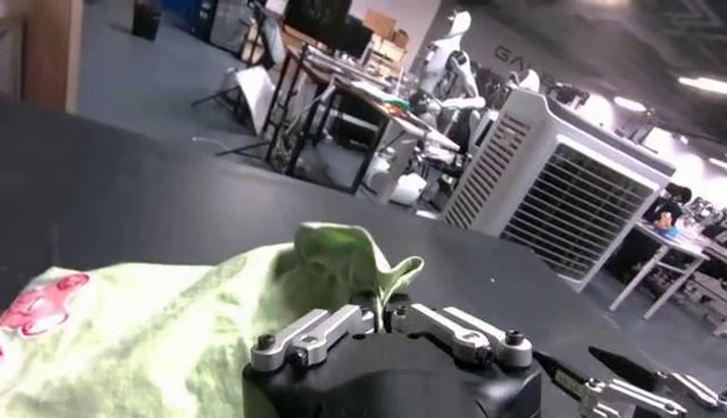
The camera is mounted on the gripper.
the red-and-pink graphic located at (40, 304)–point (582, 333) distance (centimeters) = 69.9
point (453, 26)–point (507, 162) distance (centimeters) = 179.4
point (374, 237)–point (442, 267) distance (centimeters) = 12.0
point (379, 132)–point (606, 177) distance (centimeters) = 146.7
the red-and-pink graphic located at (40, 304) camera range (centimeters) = 24.7
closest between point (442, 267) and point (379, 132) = point (442, 267)
